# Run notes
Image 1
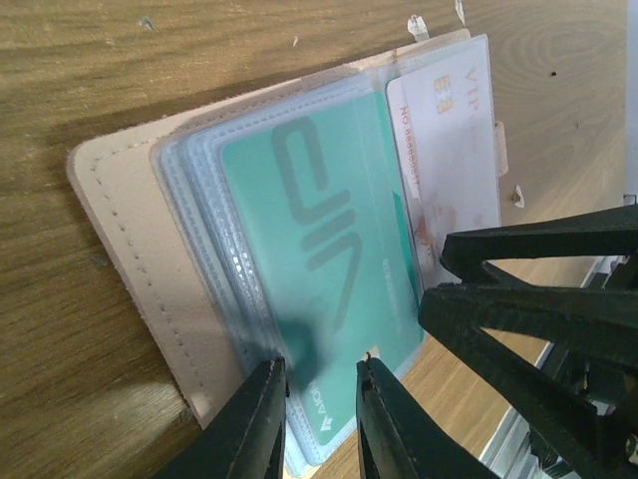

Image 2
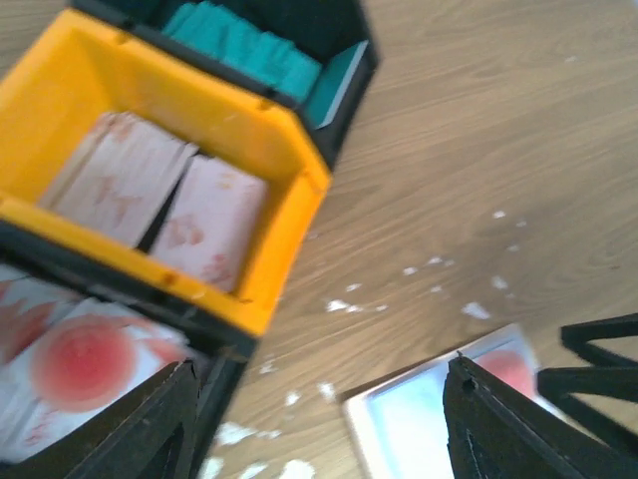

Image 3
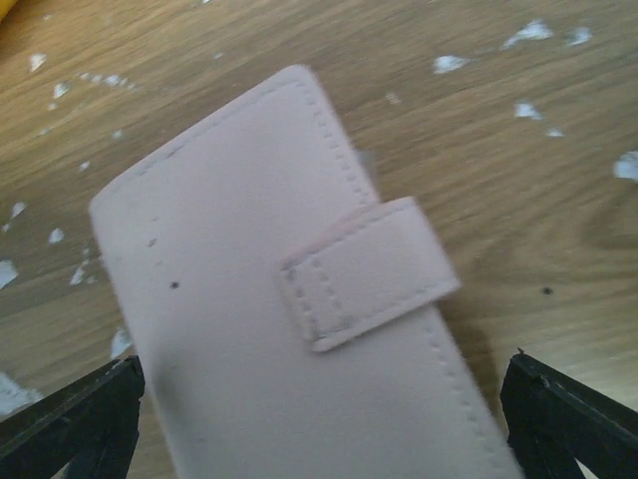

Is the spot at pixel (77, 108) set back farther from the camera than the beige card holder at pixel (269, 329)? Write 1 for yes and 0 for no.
1
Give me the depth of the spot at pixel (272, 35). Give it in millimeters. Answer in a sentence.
The camera is 123 millimetres from the spot at pixel (272, 35).
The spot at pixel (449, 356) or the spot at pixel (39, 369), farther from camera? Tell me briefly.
The spot at pixel (39, 369), by depth.
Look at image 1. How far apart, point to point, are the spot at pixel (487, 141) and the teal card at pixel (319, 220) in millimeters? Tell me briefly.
approx 98 millimetres
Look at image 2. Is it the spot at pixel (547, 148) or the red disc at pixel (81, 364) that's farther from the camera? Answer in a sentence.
The spot at pixel (547, 148) is farther.
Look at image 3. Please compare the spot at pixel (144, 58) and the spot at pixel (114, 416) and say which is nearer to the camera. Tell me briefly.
Going with the spot at pixel (114, 416).
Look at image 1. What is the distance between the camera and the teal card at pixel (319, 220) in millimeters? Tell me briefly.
97 millimetres, roughly.
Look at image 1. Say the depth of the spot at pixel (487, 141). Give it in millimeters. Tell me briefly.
158 millimetres.
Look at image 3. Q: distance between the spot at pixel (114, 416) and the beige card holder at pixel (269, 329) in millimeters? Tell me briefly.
About 38 millimetres, straight-line.
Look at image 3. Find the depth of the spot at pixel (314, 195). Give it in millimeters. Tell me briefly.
87 millimetres, roughly.
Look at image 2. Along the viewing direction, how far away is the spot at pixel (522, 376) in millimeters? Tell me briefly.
About 298 millimetres.
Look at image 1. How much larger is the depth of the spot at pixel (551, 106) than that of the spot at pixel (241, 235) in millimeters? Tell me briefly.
Approximately 170 millimetres.
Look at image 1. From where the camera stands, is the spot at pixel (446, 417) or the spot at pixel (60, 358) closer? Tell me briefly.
The spot at pixel (60, 358).
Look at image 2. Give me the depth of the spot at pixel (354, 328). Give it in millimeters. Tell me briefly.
Roughly 285 millimetres from the viewpoint.
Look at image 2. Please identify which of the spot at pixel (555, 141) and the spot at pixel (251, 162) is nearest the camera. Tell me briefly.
Closer: the spot at pixel (251, 162)
